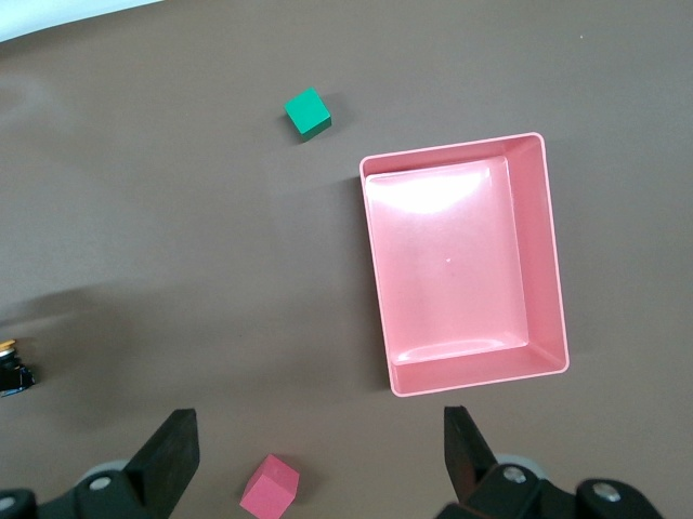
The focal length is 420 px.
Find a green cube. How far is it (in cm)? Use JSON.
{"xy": [306, 110], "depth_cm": 58.4}
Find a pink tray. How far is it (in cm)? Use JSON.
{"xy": [460, 221], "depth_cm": 64.4}
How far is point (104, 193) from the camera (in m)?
0.64
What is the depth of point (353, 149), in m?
0.64
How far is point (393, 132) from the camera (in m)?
0.64
